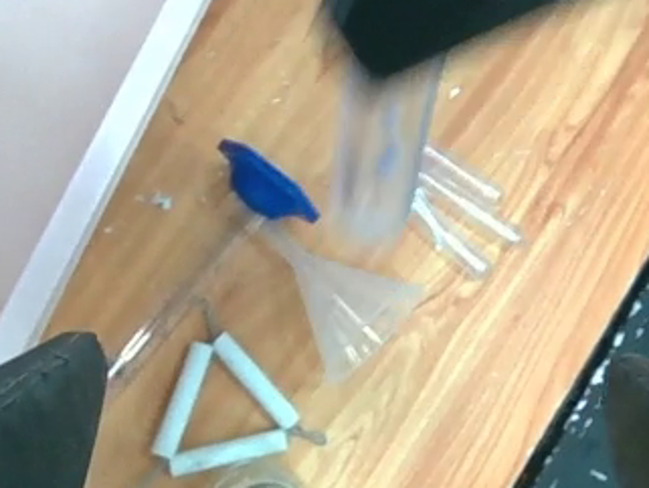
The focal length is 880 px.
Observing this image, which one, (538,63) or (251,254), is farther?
(538,63)

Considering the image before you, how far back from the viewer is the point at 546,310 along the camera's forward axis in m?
0.454

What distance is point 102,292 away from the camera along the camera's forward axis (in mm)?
420

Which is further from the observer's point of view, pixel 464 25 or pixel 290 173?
pixel 290 173

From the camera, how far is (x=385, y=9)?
8.7 centimetres

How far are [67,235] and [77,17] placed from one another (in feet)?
0.657

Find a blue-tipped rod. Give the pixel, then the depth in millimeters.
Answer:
(259, 185), 402 millimeters

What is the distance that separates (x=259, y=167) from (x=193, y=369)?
3.91 inches

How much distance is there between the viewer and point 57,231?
278 millimetres

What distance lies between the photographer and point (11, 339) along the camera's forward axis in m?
0.271

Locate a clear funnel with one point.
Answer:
[350,306]

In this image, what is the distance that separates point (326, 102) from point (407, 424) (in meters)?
0.169

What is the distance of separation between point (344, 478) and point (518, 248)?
0.490ft

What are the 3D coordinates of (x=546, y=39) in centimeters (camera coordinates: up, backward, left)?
(11.4, -48.5, -12.4)

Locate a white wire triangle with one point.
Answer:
[225,408]

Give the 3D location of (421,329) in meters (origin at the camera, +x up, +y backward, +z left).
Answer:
(-0.043, -0.442, -0.049)

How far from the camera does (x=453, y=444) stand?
43.3cm

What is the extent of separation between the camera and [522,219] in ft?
1.514

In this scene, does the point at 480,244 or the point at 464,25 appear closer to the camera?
the point at 464,25

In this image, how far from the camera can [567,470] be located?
439mm
